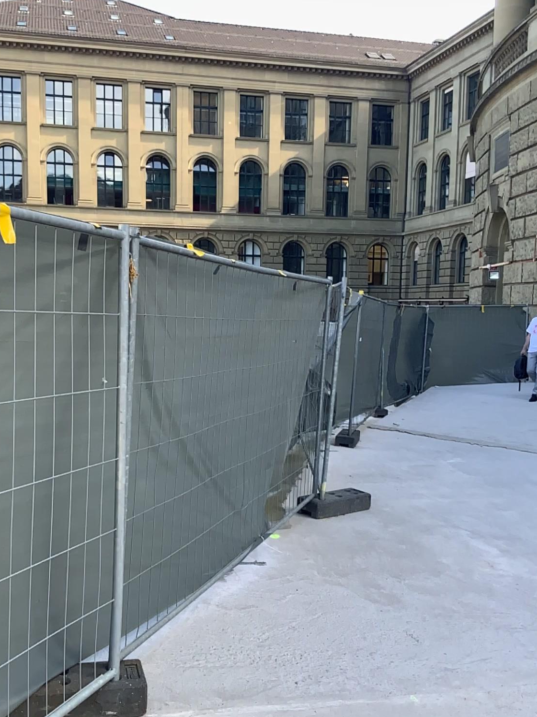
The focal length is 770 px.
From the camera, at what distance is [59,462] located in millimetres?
3121

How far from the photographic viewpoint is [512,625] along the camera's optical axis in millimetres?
4239

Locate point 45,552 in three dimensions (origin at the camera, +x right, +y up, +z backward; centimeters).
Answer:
(-94, -82, -321)

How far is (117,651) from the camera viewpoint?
11.1 feet

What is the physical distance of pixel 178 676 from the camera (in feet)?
11.4

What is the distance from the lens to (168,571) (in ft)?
13.6

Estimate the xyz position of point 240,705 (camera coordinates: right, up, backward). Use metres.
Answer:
(-0.12, -1.47, -3.25)

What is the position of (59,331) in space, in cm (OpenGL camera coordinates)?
(-80, 10, -292)

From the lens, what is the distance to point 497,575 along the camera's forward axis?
16.5ft

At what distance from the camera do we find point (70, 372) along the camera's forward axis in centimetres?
302

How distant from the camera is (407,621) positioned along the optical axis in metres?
4.22

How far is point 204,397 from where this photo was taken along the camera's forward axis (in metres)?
4.61
